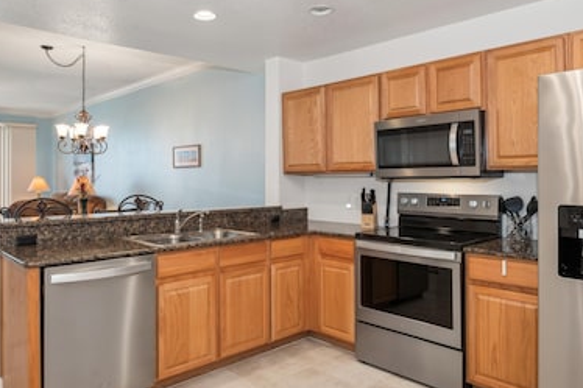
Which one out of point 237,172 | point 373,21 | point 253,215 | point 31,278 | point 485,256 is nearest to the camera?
point 31,278

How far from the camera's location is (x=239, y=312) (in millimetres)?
3200

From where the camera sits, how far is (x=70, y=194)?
7.25m

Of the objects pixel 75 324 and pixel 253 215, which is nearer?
pixel 75 324

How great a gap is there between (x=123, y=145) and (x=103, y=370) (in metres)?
5.23

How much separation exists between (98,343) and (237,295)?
1.01 meters

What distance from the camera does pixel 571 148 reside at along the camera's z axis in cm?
208

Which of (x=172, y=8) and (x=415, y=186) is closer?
(x=172, y=8)

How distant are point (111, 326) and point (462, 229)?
2410 millimetres

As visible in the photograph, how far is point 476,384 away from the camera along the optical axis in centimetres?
278

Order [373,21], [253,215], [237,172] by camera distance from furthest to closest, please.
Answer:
[237,172]
[253,215]
[373,21]

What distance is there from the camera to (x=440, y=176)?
312cm

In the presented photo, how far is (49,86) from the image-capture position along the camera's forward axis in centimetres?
669

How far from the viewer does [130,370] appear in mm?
2584

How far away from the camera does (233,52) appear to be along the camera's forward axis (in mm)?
3915

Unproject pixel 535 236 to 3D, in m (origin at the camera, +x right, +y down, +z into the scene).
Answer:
(1.57, 0.27, 3.05)

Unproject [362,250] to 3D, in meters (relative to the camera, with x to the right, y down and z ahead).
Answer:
(0.49, 0.39, 3.24)

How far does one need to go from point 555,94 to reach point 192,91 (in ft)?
14.3

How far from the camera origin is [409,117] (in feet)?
10.8

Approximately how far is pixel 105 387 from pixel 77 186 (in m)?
5.16

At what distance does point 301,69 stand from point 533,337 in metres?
2.94

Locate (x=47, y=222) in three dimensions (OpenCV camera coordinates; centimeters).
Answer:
(-153, 17, 274)
